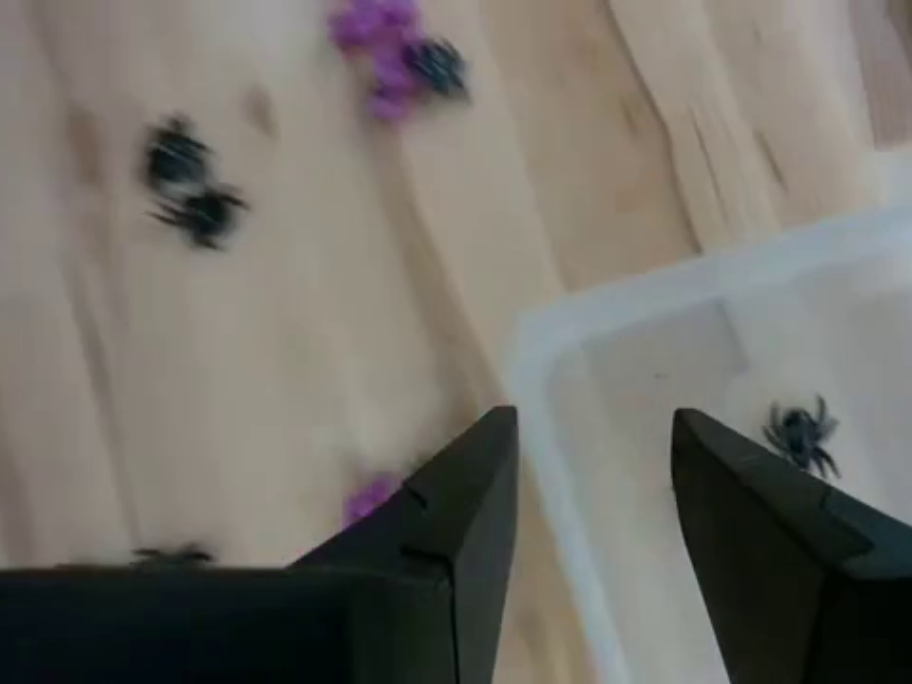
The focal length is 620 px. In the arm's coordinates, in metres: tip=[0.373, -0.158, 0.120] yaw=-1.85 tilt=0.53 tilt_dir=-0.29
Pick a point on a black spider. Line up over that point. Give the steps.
Black spider: at (804, 436)
Going straight down, the gripper lands at: (577, 442)
Gap right in the picture ~ 0.084 m
Gap up in the picture ~ 0.002 m
Picture right, in the arm's axes = (cos(yaw), sin(yaw)) = (cos(-1.85), sin(-1.85)) = (-0.276, -0.961)
Picture up, in the arm's axes = (-sin(yaw), cos(yaw)) = (0.961, -0.276)
Move = gap right * picture right + gap up * picture up = 0.084 * (-0.276, -0.961) + 0.002 * (0.961, -0.276) = (-0.021, -0.081) m
New position = tip + move = (0.373, -0.158) + (-0.021, -0.081) = (0.352, -0.239) m
Distance to move = sqrt((-0.021)**2 + (-0.081)**2) = 0.084 m
Already lined up (within 0.02 m)? 0.084 >= 0.02, so no
